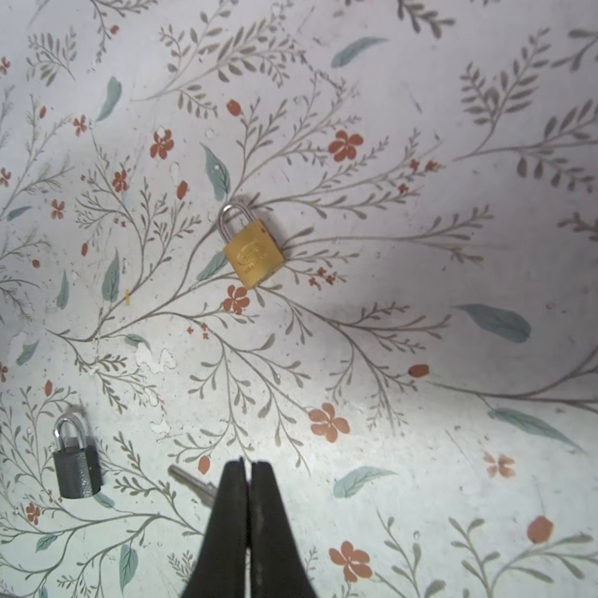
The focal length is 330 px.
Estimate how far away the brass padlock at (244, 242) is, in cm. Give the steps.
Actual span ≈ 2.4 cm
Endpoints: (224, 254), (267, 229)
Span in pixels = √((267 − 224)² + (254 − 229)²) = 50 px
Distance from the camera = focal length × actual span / span in pixels = 330 × 2.4 / 50 = 15.8 cm
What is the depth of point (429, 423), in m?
0.145
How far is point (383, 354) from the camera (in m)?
0.152
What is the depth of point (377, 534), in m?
0.156
